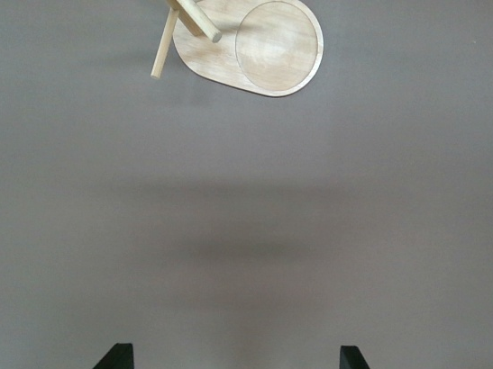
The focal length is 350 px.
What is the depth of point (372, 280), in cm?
62.2
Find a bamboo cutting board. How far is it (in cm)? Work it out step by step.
Position in the image: (267, 54)
Endpoints: (176, 48), (323, 48)
Size in the image = 323 - 176 = 147 px
True size ≈ 21.0 cm
Depth = focal length × true size / size in the image = 350 × 21.0 / 147 = 50.0 cm
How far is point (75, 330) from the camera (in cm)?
64.3
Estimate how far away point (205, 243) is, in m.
0.594
